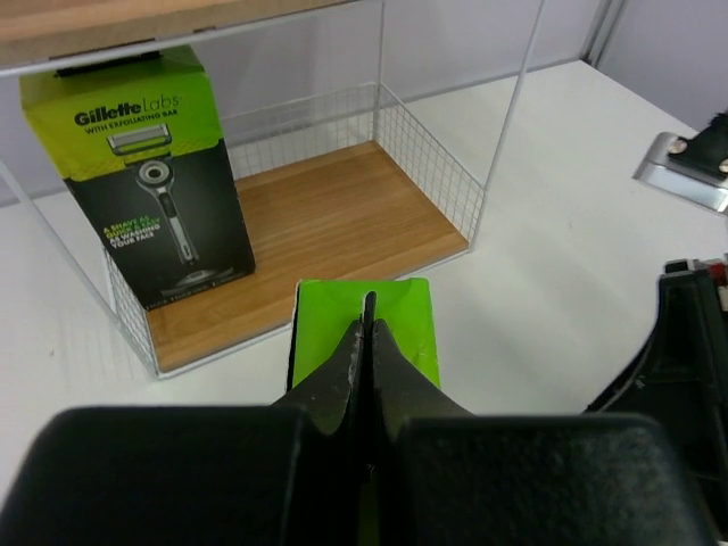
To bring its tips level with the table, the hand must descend 195 mm.
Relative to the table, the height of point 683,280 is 199 mm.
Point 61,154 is 167 mm above the table.
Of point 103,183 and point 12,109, point 12,109 is lower.
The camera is 323 mm above the table.
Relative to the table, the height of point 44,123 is 186 mm.
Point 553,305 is 0 mm above the table.
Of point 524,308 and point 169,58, point 524,308 is lower.
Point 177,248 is 71 mm above the table.
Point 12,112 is 81 mm above the table.
